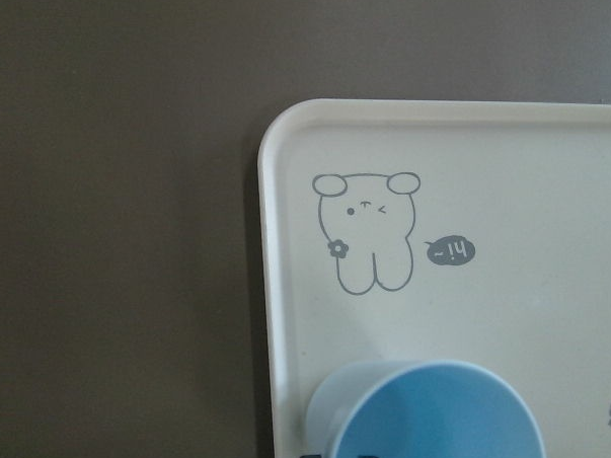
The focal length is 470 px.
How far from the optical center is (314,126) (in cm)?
24.4

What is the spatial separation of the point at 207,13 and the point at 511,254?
0.684 ft

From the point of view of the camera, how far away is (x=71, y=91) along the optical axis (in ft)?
0.732

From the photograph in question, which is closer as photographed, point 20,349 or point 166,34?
point 20,349

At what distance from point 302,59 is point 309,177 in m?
0.065

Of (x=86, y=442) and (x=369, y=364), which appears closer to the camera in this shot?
(x=86, y=442)

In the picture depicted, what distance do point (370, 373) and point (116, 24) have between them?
21.1 centimetres

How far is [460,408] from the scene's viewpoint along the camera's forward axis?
22.4cm

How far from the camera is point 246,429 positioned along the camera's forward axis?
8.65 inches

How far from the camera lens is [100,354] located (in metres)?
0.211

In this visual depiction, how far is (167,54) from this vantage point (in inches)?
9.29

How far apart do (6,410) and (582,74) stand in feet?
1.177

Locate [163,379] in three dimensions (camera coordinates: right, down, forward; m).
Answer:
(-0.065, 0.069, 0.215)

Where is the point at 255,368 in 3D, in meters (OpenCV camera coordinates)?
(-0.024, 0.066, 0.224)

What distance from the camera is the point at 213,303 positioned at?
224 millimetres

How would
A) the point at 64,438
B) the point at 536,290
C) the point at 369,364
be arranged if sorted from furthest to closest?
1. the point at 536,290
2. the point at 369,364
3. the point at 64,438

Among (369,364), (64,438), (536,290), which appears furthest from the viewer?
(536,290)

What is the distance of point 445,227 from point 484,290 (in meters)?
0.041

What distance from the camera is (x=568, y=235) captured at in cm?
27.3

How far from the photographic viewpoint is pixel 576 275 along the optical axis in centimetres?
27.0

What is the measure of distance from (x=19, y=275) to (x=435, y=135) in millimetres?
217

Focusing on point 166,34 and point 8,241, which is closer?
point 8,241

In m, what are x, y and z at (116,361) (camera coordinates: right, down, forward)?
(-0.085, 0.059, 0.211)
